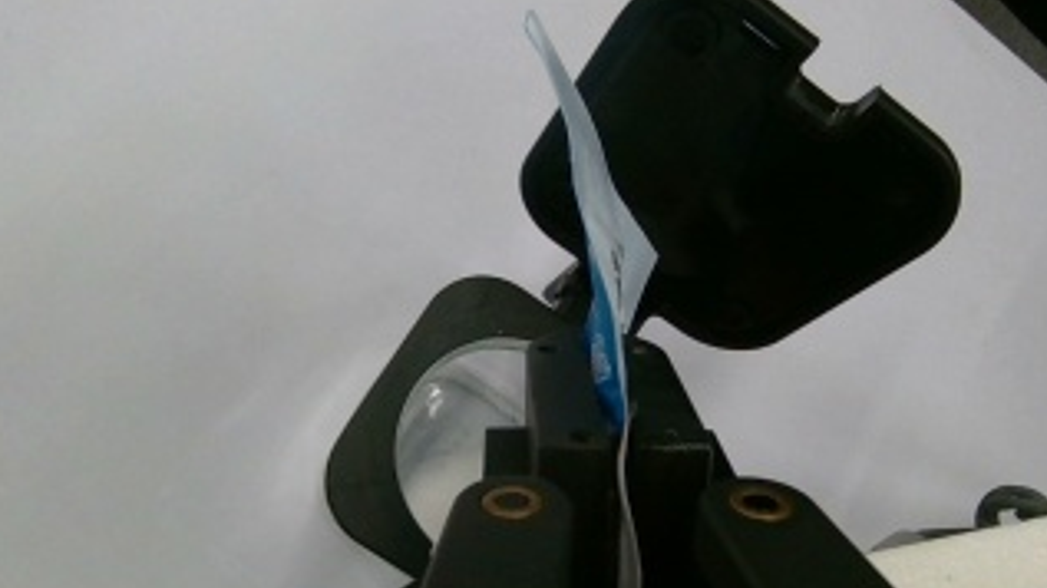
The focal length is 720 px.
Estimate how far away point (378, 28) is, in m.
0.27
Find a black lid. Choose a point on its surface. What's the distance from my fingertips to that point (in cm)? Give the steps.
Where the fingertips would meet: at (579, 427), depth ≈ 11.4 cm
Black lid: at (787, 189), depth ≈ 14.0 cm
Forward = object depth - fingertip depth = 14.0 - 11.4 = 2.6 cm
Right of the fingertips ≈ 4.3 cm
Down from the fingertips ≈ -4.5 cm
Distance = √(forward² + right² + down²) = √(2.6² + 4.3² + (-4.5)²) = 6.7 cm
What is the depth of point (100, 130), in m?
0.24
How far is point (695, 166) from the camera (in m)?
0.14
